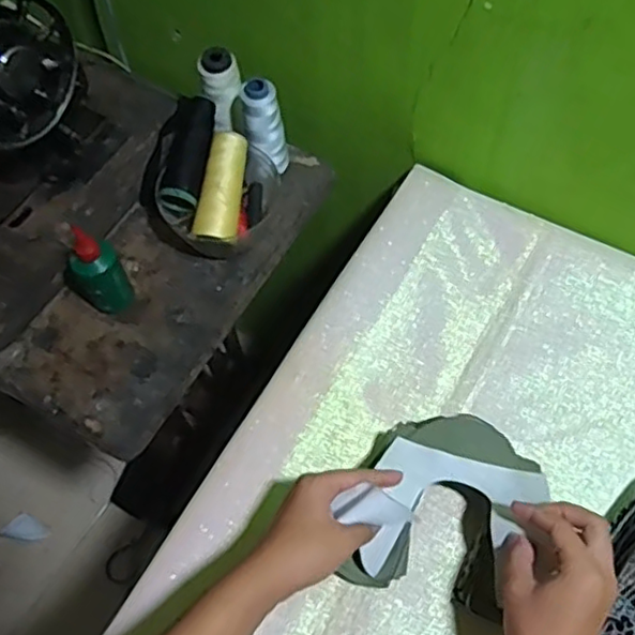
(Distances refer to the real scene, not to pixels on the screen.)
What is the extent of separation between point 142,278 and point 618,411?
479mm

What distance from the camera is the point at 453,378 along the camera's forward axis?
63.0 centimetres

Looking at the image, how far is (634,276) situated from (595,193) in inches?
3.65

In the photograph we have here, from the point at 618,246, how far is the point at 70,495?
1.125 m

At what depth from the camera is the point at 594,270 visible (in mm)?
672

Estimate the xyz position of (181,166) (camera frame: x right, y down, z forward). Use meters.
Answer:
(-0.131, -0.145, 0.659)

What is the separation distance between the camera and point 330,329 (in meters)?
0.646

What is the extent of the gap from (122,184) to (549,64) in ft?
1.441

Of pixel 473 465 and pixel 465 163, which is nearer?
pixel 473 465

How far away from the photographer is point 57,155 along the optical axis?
74.4cm

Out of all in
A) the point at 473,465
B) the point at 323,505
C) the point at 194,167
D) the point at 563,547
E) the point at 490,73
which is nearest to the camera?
the point at 563,547

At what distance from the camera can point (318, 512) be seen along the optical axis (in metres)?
0.471

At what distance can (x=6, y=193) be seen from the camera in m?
0.736

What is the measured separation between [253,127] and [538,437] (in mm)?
409

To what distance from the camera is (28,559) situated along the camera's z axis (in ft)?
4.276

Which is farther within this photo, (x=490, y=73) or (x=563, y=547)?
(x=490, y=73)

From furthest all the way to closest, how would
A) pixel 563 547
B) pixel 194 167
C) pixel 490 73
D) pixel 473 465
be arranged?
pixel 194 167 > pixel 490 73 > pixel 473 465 > pixel 563 547

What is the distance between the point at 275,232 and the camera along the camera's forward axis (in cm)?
72.2

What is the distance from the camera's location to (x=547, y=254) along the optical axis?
26.81 inches

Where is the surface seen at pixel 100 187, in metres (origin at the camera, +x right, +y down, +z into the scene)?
(-0.231, -0.137, 0.727)

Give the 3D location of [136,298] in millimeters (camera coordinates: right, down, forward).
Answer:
(-184, -19, 690)

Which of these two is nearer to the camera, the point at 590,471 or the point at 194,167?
the point at 590,471

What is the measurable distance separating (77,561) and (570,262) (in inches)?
42.85
